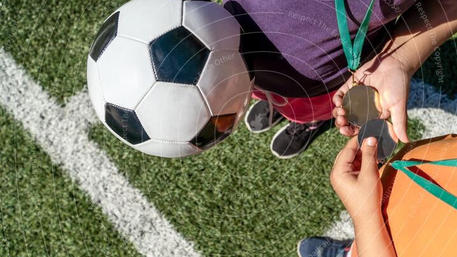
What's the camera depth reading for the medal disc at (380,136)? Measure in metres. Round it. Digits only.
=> 0.95
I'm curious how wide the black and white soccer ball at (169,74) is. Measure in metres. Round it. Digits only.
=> 0.21
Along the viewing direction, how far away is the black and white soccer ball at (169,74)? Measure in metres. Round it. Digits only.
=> 0.82
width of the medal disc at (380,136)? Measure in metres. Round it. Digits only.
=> 0.06
